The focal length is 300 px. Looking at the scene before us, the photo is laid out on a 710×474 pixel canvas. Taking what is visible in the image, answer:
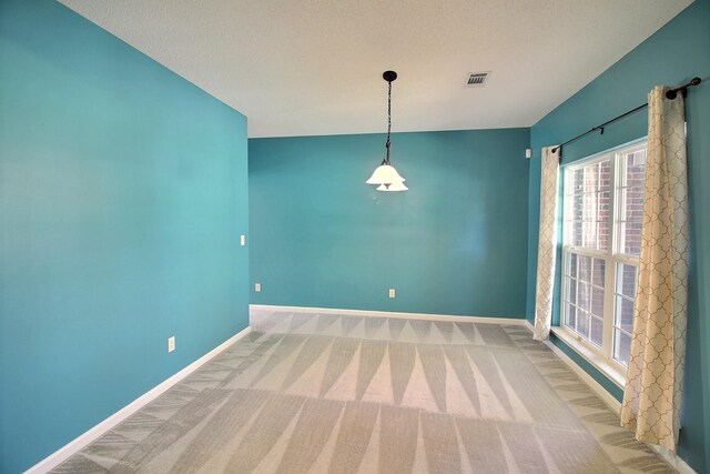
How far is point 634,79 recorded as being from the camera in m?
2.15

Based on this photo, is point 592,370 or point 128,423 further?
point 592,370

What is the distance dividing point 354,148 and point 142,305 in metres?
3.31

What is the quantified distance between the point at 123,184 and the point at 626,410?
384 centimetres

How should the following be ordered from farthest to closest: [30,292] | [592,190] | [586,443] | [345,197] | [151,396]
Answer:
[345,197] > [592,190] > [151,396] > [586,443] > [30,292]

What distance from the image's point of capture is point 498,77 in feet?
8.63

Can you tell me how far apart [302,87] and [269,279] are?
303 centimetres

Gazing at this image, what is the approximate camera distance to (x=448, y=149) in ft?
14.1

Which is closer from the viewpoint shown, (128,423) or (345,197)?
(128,423)

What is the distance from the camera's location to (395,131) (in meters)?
4.33

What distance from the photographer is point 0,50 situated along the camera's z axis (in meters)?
1.50

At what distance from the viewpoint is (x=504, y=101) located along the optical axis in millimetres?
3195

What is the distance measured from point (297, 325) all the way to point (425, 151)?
3091mm

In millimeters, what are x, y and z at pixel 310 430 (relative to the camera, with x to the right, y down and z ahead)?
(-314, 1351, 2072)

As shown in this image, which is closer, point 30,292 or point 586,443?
point 30,292

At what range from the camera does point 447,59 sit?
91.6 inches

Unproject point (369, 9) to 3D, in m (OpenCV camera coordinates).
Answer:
(0.09, -1.37, 1.78)

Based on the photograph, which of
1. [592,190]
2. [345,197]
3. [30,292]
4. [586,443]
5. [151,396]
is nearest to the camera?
[30,292]

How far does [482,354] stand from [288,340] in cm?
224

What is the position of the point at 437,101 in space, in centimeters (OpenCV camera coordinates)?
(89, -146, 319)

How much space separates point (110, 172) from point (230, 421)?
1972 mm

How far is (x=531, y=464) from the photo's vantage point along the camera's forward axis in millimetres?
1796

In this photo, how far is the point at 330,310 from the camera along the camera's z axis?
464 cm
